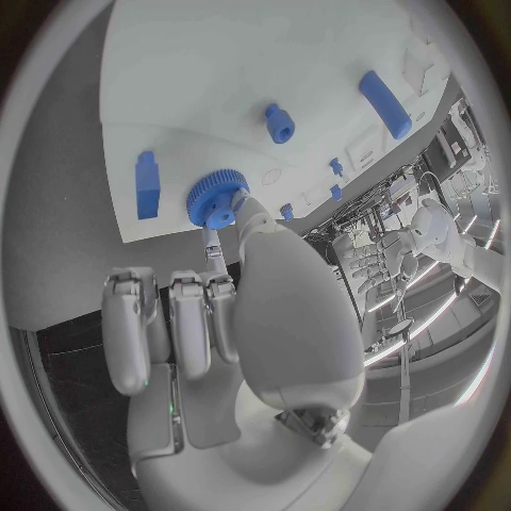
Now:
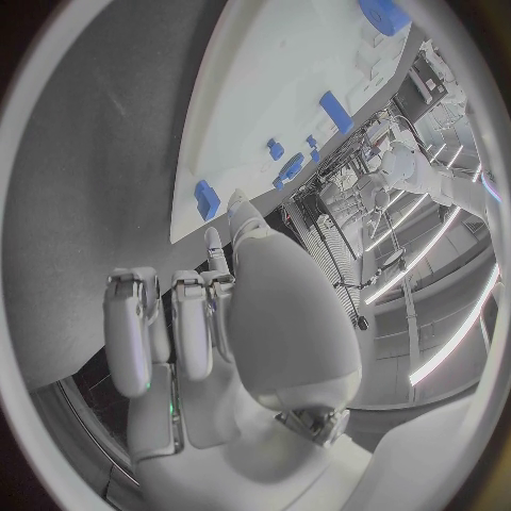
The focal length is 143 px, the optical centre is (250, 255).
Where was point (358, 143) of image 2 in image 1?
[380, 196]
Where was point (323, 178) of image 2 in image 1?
[338, 226]
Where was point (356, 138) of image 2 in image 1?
[379, 191]
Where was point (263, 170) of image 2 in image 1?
[266, 183]
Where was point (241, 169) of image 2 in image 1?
[226, 162]
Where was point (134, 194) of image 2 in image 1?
[54, 148]
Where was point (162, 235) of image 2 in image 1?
[110, 225]
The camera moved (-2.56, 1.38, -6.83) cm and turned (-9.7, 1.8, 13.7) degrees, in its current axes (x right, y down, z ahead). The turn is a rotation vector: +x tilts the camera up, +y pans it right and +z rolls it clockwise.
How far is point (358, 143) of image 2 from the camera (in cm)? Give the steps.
Match in image 1: (380, 196)
Lens distortion: too large to triangulate
Estimated depth ≈ 53.1 cm
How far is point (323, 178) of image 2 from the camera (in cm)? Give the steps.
Match in image 1: (338, 226)
Lens distortion: too large to triangulate
Estimated depth ≈ 74.3 cm
